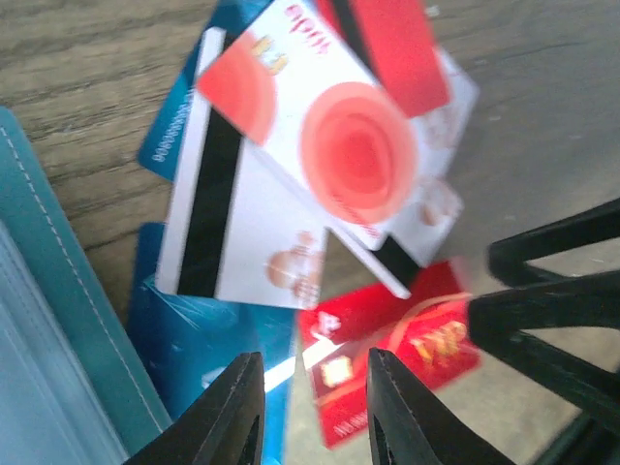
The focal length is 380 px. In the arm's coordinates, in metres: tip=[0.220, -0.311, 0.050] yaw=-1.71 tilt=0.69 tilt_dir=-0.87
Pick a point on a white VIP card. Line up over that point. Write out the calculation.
White VIP card: pixel (242, 242)
Going straight down, the gripper lands at: (263, 345)
Error right in the image ~ -0.008 m
Error up in the image ~ 0.034 m
Image right, in the arm's axes = (cos(yaw), sin(yaw)) = (cos(-1.71), sin(-1.71)) = (-0.139, -0.990)
Image up, in the arm's axes = (-sin(yaw), cos(yaw)) = (0.990, -0.139)
Move = error right * image right + error up * image up = -0.008 * (-0.139, -0.990) + 0.034 * (0.990, -0.139) = (0.035, 0.003) m
New position = tip + move = (0.220, -0.311) + (0.035, 0.003) = (0.255, -0.308) m
Length of the move = sqrt(0.035**2 + 0.003**2) = 0.035 m
Lined up before moving (within 0.02 m)? 0.035 >= 0.02, so no
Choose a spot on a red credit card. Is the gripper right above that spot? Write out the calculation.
Red credit card: pixel (388, 33)
Going straight down, the gripper lands at: (263, 345)
Error right in the image ~ 0.053 m
Error up in the image ~ 0.120 m
Image right, in the arm's axes = (cos(yaw), sin(yaw)) = (cos(-1.71), sin(-1.71)) = (-0.139, -0.990)
Image up, in the arm's axes = (-sin(yaw), cos(yaw)) = (0.990, -0.139)
Move = error right * image right + error up * image up = 0.053 * (-0.139, -0.990) + 0.120 * (0.990, -0.139) = (0.111, -0.069) m
New position = tip + move = (0.220, -0.311) + (0.111, -0.069) = (0.331, -0.380) m
Length of the move = sqrt(0.111**2 + (-0.069)**2) = 0.131 m
Lined up (within 0.02 m)? 0.131 >= 0.02, so no
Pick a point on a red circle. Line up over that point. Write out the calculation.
Red circle: pixel (358, 144)
Going straight down, the gripper lands at: (263, 345)
Error right in the image ~ 0.037 m
Error up in the image ~ 0.072 m
Image right, in the arm's axes = (cos(yaw), sin(yaw)) = (cos(-1.71), sin(-1.71)) = (-0.139, -0.990)
Image up, in the arm's axes = (-sin(yaw), cos(yaw)) = (0.990, -0.139)
Move = error right * image right + error up * image up = 0.037 * (-0.139, -0.990) + 0.072 * (0.990, -0.139) = (0.066, -0.047) m
New position = tip + move = (0.220, -0.311) + (0.066, -0.047) = (0.286, -0.358) m
Length of the move = sqrt(0.066**2 + (-0.047)**2) = 0.081 m
Lined up before moving (within 0.02 m)? 0.081 >= 0.02, so no
